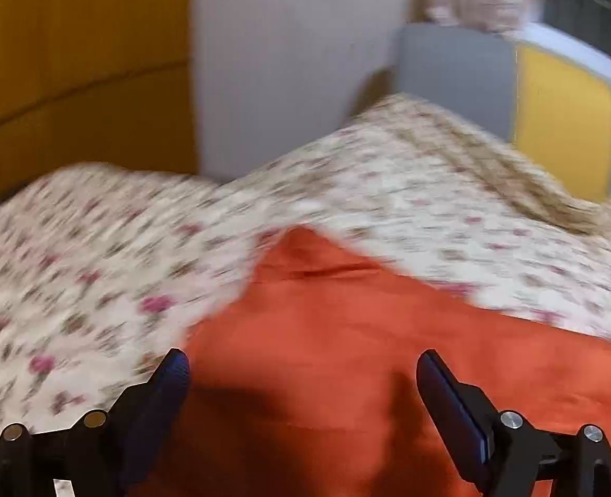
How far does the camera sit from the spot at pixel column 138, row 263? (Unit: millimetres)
about 293 millimetres
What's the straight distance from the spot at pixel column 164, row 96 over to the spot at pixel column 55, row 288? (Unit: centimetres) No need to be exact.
about 125 centimetres
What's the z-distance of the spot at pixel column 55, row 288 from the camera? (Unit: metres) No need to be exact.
about 0.26 metres
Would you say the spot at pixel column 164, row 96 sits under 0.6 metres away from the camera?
no
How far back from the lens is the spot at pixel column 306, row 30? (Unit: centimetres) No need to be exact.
about 109 centimetres
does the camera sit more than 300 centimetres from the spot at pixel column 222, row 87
no
